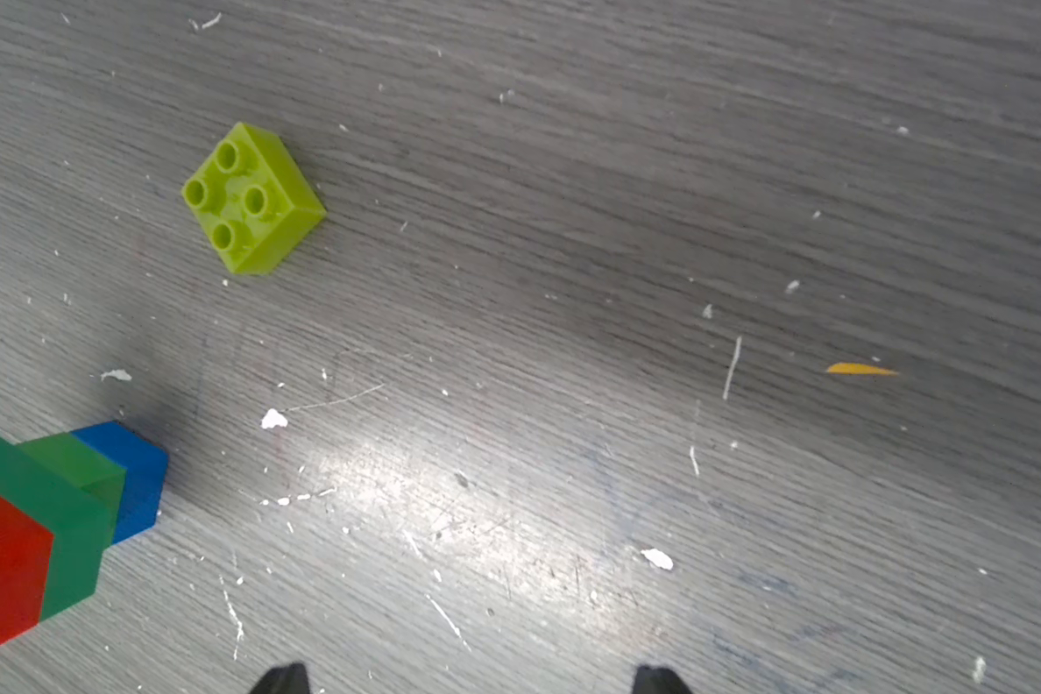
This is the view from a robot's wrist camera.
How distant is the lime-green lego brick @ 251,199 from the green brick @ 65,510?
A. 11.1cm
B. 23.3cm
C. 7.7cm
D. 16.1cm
A
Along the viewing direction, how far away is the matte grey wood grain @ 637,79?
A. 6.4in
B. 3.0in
A
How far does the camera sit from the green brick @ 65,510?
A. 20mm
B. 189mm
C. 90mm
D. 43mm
B
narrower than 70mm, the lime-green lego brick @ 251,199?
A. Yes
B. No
A
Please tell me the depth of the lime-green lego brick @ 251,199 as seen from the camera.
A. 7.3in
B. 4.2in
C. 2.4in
A
